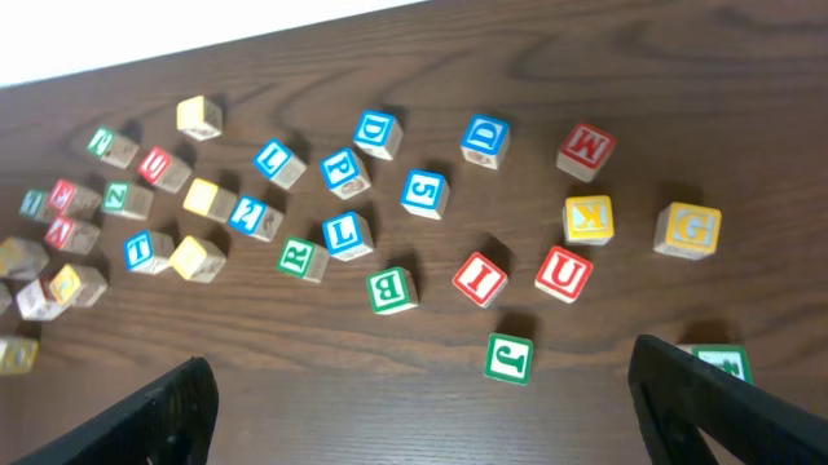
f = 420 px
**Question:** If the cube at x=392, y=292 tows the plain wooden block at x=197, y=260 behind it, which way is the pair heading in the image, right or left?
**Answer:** right

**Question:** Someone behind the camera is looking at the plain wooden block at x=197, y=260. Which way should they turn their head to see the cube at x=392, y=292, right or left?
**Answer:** right

